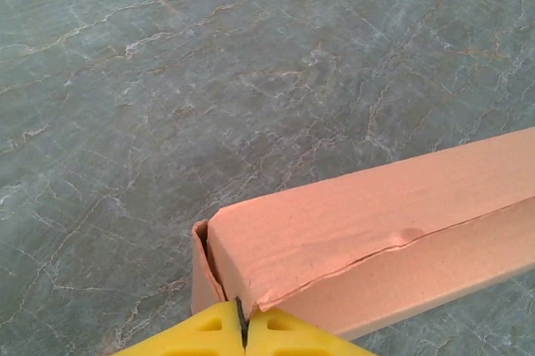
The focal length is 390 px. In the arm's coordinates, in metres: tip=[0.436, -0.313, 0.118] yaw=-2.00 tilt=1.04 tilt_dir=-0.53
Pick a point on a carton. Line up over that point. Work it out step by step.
Carton: pixel (354, 252)
Where the gripper would land: (244, 326)
Offset right in the picture ~ 0.025 m
Offset up in the picture ~ 0.016 m
Picture right, in the arm's axes = (cos(yaw), sin(yaw)) = (cos(-2.00), sin(-2.00)) = (-0.416, -0.909)
Picture up, in the arm's axes = (-sin(yaw), cos(yaw)) = (0.909, -0.416)
Move = offset right * picture right + offset up * picture up = 0.025 * (-0.416, -0.909) + 0.016 * (0.909, -0.416) = (0.004, -0.029) m
Goal = tip + move = (0.436, -0.313) + (0.004, -0.029) = (0.440, -0.342) m
Length of the move = sqrt(0.004**2 + (-0.029)**2) = 0.029 m
Lined up before the move (within 0.02 m)? 0.029 >= 0.02, so no
